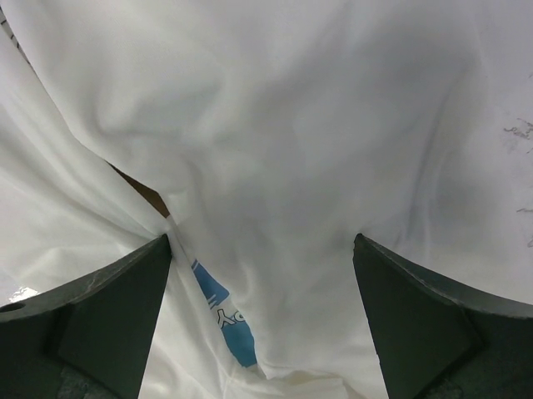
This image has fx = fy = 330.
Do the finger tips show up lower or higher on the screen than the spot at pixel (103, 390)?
higher
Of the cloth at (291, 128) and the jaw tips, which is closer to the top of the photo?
the cloth at (291, 128)
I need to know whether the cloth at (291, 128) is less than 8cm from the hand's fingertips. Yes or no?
yes
